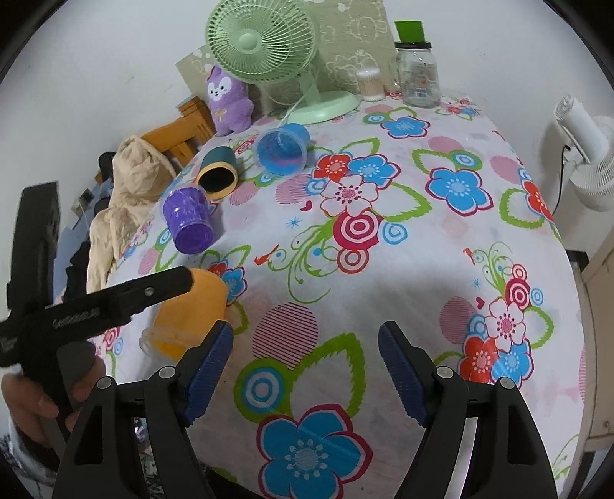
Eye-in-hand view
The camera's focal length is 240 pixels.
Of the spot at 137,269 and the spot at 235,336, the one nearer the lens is the spot at 235,336.
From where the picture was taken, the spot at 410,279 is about 182 mm away.
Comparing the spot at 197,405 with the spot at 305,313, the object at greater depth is the spot at 305,313.
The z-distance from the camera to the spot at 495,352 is 123 mm.
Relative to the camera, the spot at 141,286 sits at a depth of 112 mm.
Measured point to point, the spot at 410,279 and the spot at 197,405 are 175 mm apart.
